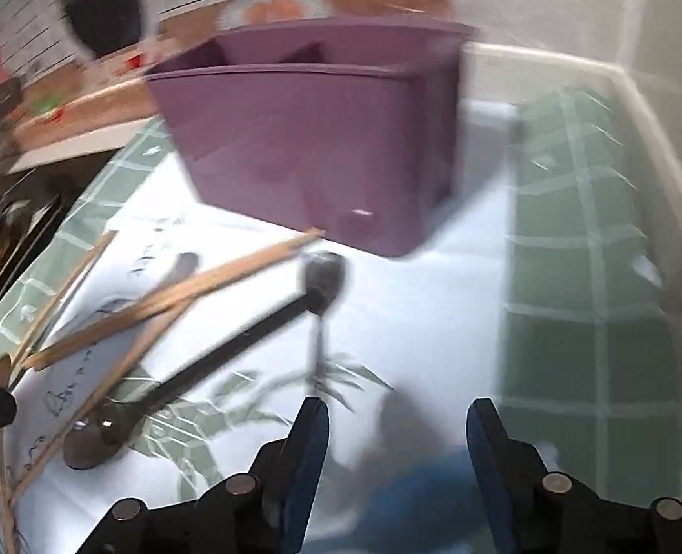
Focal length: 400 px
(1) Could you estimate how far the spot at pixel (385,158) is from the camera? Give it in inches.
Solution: Depth: 6.5 in.
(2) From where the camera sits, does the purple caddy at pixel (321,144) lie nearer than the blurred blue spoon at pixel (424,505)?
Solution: no
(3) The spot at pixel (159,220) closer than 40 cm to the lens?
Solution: yes
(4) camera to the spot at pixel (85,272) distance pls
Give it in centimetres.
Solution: Its depth is about 26.2 cm.
